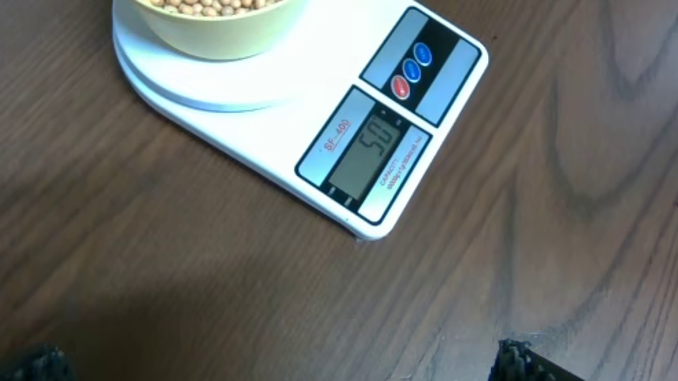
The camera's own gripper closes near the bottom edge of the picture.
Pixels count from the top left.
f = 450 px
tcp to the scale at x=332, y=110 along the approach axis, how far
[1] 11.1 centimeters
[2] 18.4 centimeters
2
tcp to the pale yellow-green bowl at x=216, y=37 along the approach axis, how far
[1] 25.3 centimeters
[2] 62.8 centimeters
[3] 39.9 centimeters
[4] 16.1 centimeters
4
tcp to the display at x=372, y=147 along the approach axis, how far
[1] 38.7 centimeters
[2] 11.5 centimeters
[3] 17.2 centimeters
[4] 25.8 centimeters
3
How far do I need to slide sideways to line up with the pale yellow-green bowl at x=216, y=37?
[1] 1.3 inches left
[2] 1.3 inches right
1
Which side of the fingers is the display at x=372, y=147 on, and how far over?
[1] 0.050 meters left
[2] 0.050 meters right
2
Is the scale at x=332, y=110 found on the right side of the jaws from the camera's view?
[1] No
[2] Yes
2
